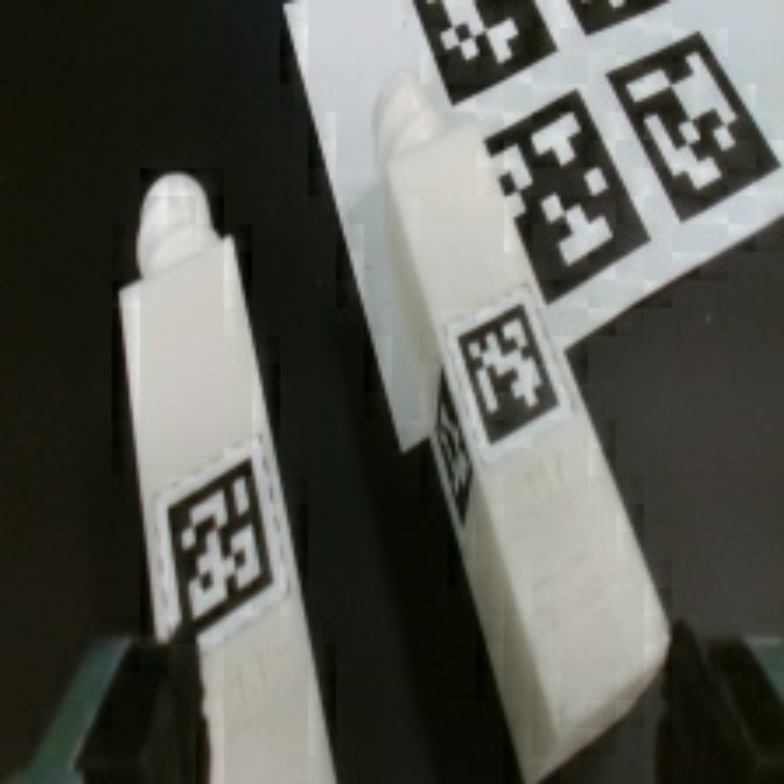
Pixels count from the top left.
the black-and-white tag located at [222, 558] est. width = 3 cm
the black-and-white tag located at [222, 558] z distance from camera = 13 cm
